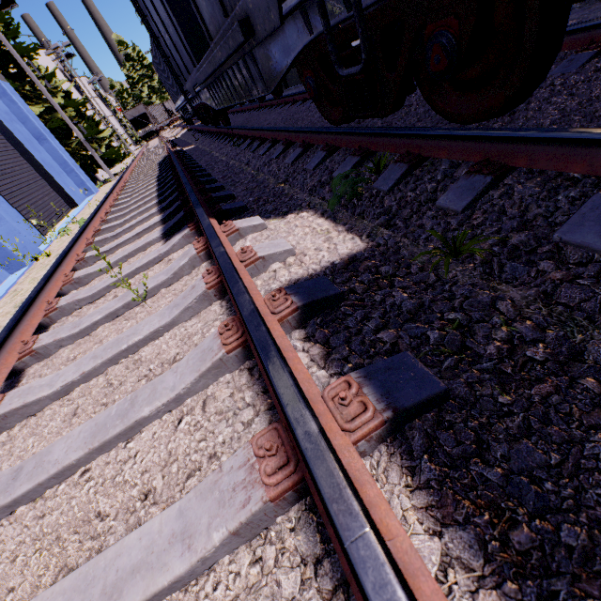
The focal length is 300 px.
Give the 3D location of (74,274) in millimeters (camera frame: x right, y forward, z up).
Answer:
(-2965, 3945, 339)

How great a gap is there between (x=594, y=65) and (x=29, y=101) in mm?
23964

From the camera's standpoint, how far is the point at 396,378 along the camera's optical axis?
111 cm

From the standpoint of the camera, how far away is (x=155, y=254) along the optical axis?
342 cm

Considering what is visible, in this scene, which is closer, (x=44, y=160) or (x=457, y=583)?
(x=457, y=583)

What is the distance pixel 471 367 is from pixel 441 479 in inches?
18.4

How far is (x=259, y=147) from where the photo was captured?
6.21 meters

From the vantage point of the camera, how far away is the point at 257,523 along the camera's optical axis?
99cm

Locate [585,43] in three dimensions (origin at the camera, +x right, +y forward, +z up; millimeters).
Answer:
(2719, 2867, 2451)

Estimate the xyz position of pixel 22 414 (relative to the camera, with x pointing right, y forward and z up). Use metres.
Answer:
(-1.94, 2.10, -0.80)

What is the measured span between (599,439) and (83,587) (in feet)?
5.69

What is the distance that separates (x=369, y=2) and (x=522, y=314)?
7.63 ft

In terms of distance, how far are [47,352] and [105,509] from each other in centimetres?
203

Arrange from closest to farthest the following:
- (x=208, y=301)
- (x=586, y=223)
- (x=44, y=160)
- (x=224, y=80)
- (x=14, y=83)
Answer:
(x=586, y=223)
(x=208, y=301)
(x=224, y=80)
(x=44, y=160)
(x=14, y=83)

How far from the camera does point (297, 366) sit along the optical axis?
1.26 metres

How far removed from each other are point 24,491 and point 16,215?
10.7m

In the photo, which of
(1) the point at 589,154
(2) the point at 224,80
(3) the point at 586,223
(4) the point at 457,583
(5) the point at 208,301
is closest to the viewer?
(4) the point at 457,583

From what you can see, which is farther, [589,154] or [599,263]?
[589,154]

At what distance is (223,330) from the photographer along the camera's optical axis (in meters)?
1.66

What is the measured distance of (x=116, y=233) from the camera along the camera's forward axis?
517 cm

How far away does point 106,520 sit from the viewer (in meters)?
1.28

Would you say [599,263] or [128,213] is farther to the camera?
[128,213]

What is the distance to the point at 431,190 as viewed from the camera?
7.39 ft
